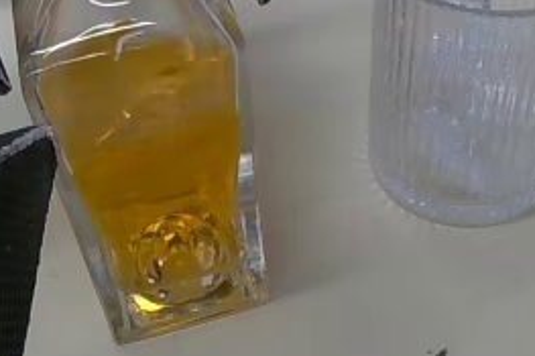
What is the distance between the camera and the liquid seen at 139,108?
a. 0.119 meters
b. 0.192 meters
b
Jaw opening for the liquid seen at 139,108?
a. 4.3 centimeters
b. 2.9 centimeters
a
